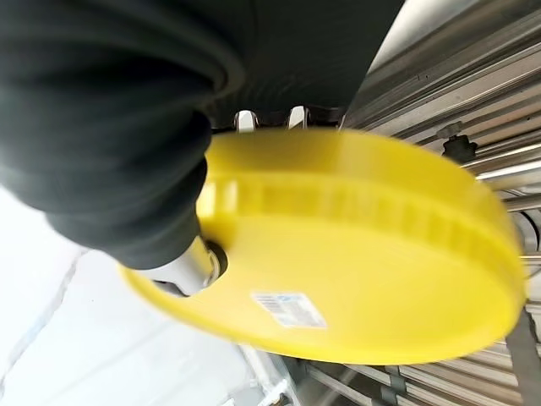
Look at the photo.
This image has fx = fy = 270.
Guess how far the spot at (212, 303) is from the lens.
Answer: 7.3 in
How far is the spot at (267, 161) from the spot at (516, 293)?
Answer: 4.3 in
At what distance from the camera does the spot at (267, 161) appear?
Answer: 3.5 in
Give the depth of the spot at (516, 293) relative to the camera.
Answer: 4.1 in
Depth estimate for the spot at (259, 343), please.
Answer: 9.4 in
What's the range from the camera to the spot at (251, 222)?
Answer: 3.8 in
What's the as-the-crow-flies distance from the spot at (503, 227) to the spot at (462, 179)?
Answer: 0.9 in
